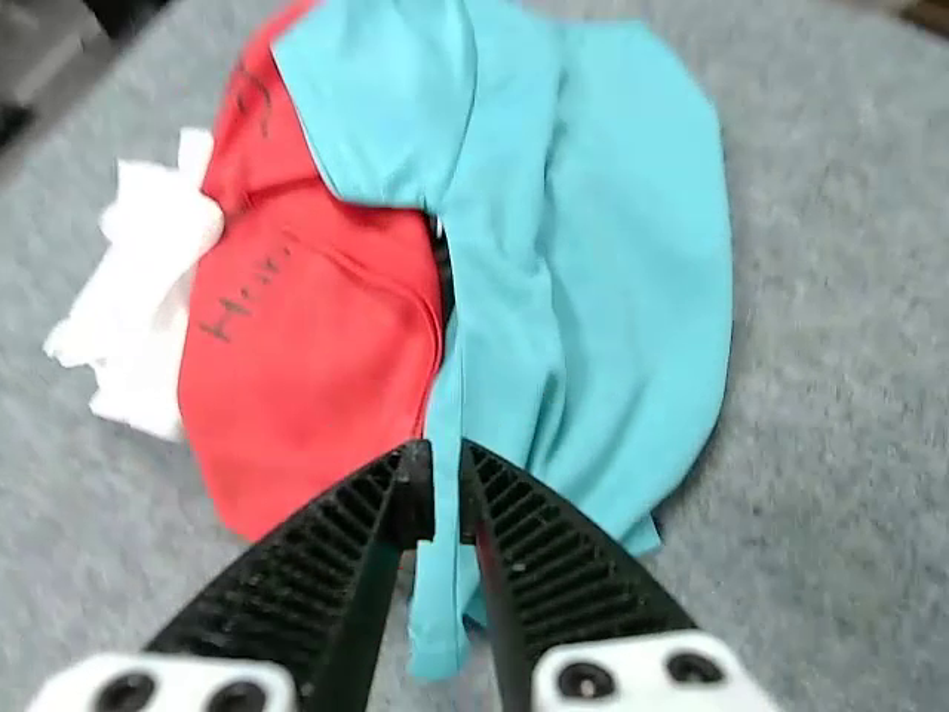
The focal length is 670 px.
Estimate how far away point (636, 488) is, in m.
0.266
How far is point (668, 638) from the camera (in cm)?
7.7
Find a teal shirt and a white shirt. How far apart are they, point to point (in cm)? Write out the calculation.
Teal shirt: at (593, 254), depth ≈ 29.3 cm
White shirt: at (141, 297), depth ≈ 31.3 cm
Difference in the image plane ≈ 20.6 cm
Depth difference = 31.3 - 29.3 = 2.0 cm
Straight-line distance = √(difference in the image plane² + depth difference²) = √(20.6² + 2.0²) = 20.7 cm
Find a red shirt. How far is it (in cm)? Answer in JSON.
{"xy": [312, 341], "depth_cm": 28.5}
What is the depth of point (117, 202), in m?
0.348
